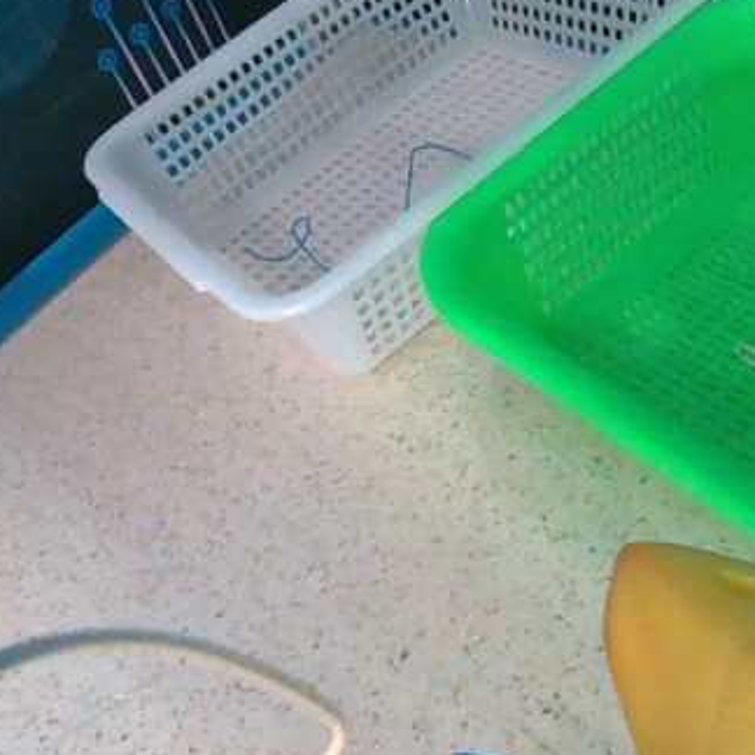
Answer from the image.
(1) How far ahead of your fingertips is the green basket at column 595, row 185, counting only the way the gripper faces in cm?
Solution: 35.8 cm forward.
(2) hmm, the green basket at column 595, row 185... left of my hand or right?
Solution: Right, no doubt.
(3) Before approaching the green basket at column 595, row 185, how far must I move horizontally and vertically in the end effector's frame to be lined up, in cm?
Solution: You'd move 17.1 cm right and 9.9 cm down.
